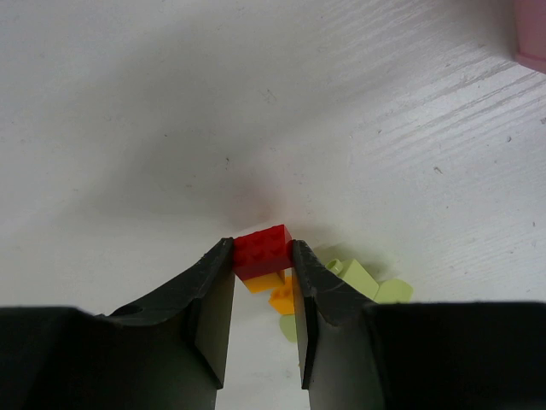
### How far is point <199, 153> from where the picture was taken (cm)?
14.7 cm

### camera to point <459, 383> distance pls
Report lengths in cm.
3.0 cm

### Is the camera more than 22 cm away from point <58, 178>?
nope

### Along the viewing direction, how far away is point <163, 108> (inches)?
5.4 in

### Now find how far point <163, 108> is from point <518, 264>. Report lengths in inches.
7.7 in

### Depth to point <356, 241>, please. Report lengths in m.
0.172 m

